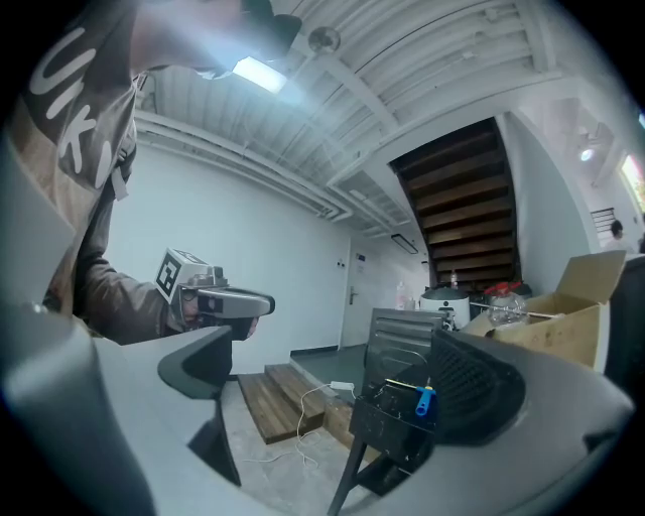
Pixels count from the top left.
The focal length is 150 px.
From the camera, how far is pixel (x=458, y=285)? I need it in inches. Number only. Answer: 79.4
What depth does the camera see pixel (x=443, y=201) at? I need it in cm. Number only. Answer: 148.6
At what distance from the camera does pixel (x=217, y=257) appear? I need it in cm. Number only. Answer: 147.8
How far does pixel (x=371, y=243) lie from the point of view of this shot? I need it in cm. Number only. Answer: 353.1
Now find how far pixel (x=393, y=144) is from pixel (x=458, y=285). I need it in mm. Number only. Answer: 2379
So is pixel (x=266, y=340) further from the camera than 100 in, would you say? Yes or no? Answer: No
